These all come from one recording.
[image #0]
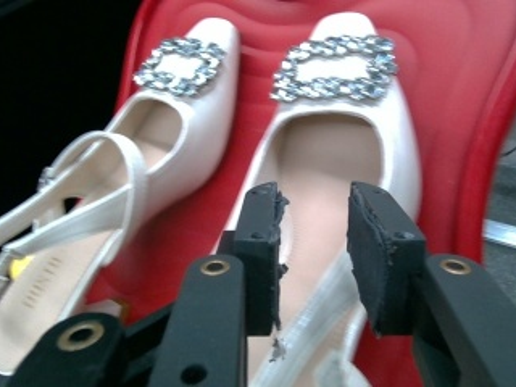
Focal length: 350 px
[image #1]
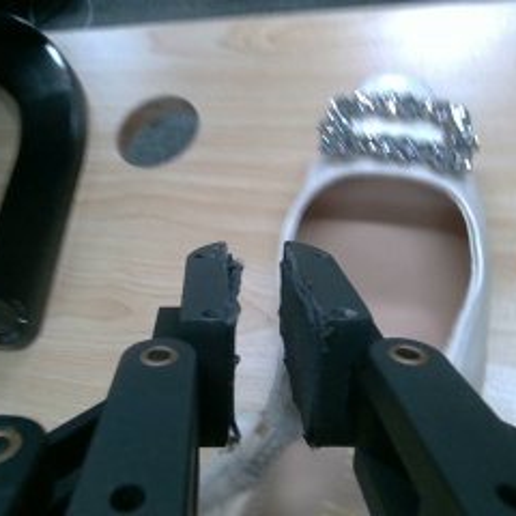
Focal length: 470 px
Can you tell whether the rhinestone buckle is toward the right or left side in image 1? Right
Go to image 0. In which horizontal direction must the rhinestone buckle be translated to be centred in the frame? Left
